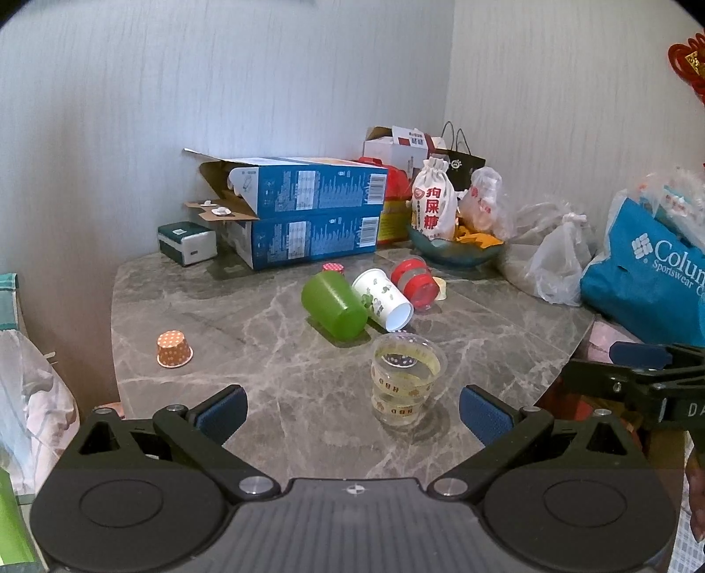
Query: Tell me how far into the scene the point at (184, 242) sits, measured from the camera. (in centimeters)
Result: 59.8 cm
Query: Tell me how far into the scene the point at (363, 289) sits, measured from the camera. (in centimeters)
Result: 47.8 cm
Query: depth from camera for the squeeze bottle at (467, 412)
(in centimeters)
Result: not in frame
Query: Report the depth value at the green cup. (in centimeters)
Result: 42.7 cm
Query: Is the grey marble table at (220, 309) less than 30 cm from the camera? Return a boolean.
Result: false
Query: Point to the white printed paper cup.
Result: (384, 300)
